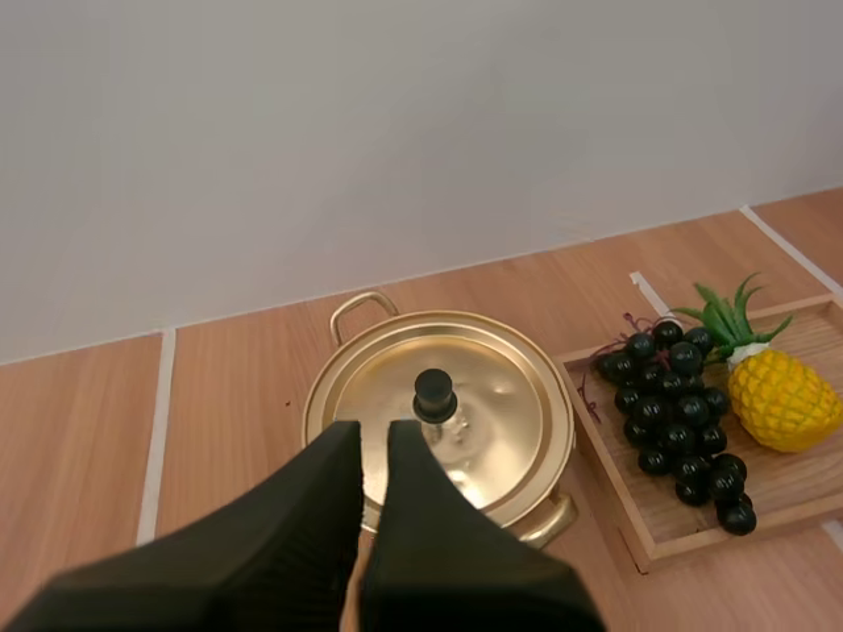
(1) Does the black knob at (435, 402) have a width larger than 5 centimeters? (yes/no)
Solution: no
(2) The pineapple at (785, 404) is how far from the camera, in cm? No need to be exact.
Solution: 33 centimeters
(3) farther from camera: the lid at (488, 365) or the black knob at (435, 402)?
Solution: the lid
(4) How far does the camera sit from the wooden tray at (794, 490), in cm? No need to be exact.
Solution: 34 centimeters
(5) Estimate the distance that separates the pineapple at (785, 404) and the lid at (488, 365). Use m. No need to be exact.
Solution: 0.19 meters
